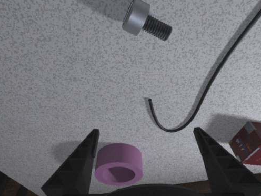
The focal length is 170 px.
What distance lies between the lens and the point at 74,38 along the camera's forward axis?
23.9 cm

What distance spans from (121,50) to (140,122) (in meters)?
0.158

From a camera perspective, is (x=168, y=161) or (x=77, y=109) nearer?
(x=77, y=109)

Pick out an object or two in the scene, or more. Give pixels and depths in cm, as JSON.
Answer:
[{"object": "bolt", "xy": [139, 19], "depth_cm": 18.9}, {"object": "box", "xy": [251, 143], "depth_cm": 33.6}]

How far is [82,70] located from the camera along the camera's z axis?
27.2cm

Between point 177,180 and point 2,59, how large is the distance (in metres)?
0.529

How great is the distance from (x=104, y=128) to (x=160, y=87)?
0.502 feet

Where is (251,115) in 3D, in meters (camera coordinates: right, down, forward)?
(0.244, 0.035, 0.341)

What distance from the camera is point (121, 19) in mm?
224

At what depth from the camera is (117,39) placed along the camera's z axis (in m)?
0.241

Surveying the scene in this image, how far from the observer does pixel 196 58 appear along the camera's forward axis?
260 millimetres

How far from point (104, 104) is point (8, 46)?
169 mm

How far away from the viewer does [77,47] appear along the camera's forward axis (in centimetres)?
24.8

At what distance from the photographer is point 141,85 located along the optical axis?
0.292 metres

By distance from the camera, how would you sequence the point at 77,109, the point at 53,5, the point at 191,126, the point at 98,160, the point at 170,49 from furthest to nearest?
the point at 98,160
the point at 191,126
the point at 77,109
the point at 170,49
the point at 53,5

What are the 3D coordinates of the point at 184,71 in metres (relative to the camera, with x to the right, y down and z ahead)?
(0.087, -0.043, 0.275)

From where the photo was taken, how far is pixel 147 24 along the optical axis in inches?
8.02

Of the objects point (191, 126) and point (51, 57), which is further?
point (191, 126)
